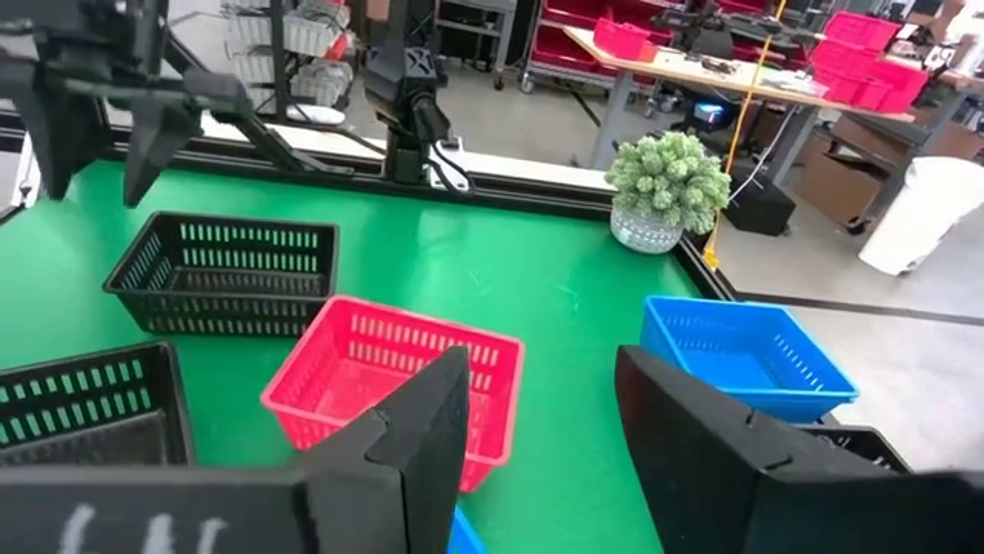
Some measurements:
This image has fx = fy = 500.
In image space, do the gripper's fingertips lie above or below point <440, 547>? In the 2D image, the gripper's fingertips are above point <440, 547>.
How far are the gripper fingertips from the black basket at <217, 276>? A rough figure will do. Distance is 17 inches.
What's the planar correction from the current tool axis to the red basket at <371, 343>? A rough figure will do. Shift 4 inches left and 5 inches down.
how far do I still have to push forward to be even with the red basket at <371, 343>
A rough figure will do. 10 inches.
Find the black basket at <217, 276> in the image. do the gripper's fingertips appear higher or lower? The gripper's fingertips are lower in the image.
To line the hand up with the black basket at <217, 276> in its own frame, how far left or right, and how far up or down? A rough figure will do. It's 10 inches left and 4 inches down.
